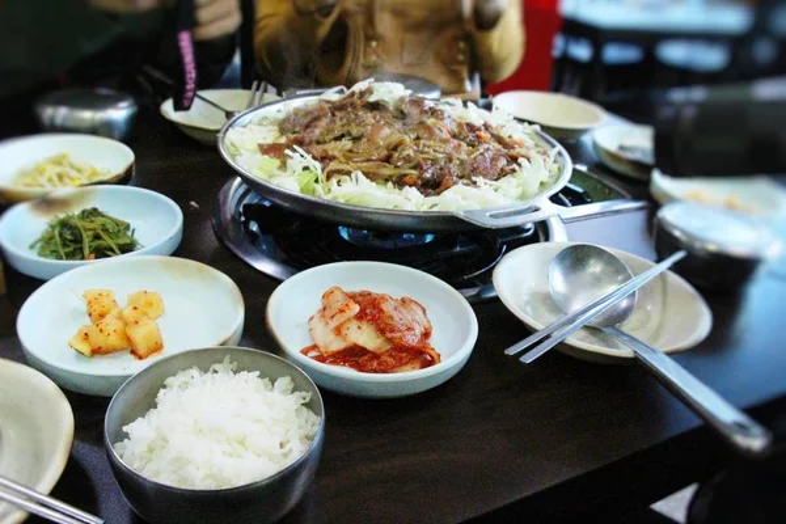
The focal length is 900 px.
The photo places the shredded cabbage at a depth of 66.7 cm.
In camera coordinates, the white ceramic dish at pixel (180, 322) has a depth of 59.4 cm.
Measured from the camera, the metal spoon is 61.6 cm away.
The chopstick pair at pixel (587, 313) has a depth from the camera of 56.1 cm.
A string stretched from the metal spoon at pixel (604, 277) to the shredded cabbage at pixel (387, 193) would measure 16.9 cm.
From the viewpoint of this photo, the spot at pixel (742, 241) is 33.6 cm away.
